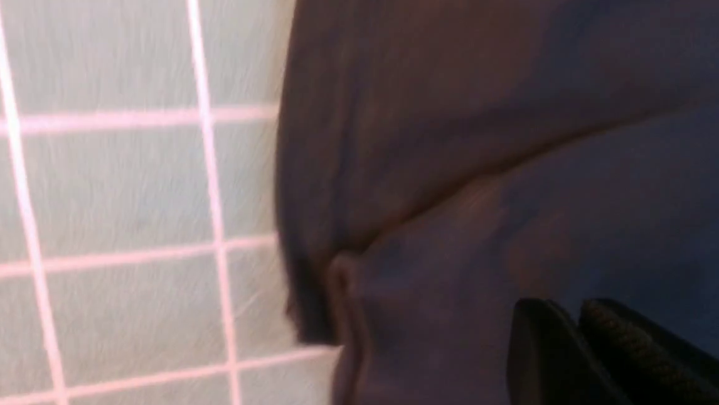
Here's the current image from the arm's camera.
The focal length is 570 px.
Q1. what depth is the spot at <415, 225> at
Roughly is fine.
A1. 7 in

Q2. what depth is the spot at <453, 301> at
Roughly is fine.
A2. 7 in

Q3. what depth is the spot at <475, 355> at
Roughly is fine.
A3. 8 in

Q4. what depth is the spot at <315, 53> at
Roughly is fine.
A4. 6 in

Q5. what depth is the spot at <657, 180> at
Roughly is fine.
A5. 8 in

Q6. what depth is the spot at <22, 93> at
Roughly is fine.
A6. 6 in

